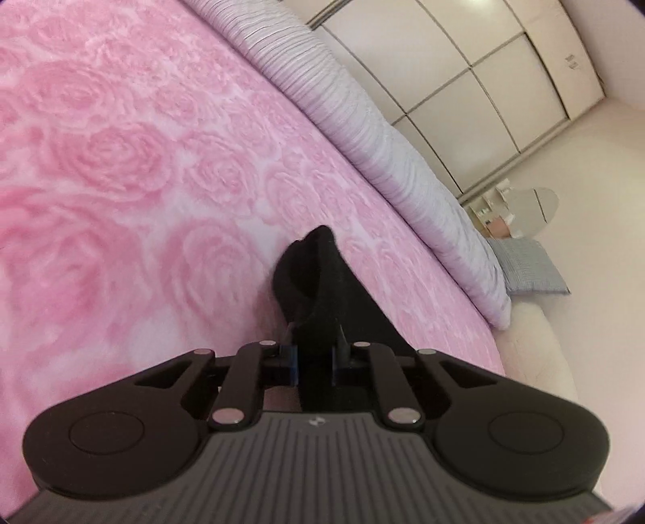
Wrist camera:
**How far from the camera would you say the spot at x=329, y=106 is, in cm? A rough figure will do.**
68 centimetres

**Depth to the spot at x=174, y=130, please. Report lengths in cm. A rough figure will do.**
27 centimetres

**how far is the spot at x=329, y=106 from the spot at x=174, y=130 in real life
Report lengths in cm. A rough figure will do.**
50 centimetres

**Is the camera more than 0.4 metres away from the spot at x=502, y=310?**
yep

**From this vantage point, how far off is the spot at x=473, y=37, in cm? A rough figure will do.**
146 centimetres

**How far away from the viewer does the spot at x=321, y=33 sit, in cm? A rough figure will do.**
161 centimetres

